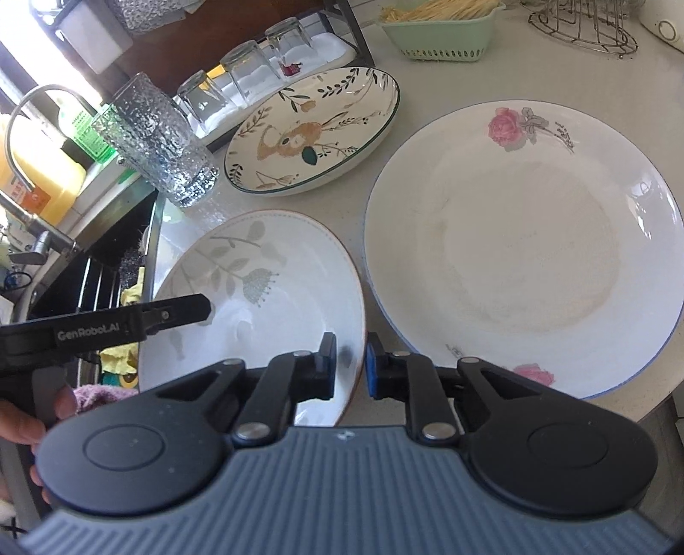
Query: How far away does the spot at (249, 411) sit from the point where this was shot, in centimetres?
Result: 6.0cm
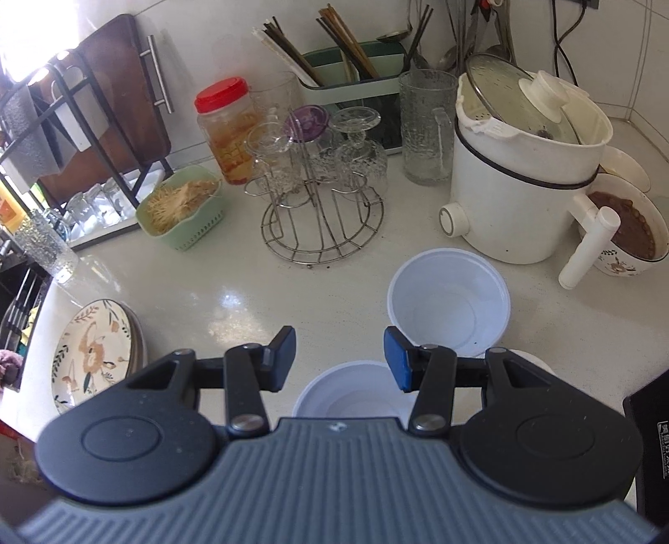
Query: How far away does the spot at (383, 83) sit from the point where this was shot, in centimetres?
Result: 37.4cm
